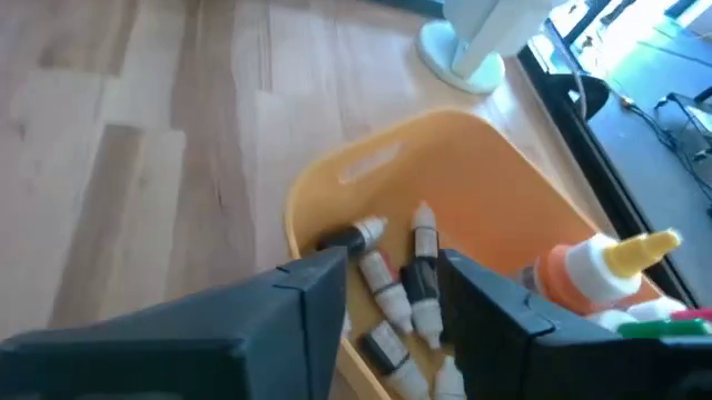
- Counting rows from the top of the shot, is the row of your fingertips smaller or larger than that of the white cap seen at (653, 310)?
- smaller
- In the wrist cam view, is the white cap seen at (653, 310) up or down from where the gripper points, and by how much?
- 38mm down
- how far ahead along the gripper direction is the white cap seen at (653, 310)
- approx. 26mm
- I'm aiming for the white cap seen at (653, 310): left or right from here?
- right
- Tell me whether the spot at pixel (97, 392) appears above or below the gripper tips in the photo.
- below
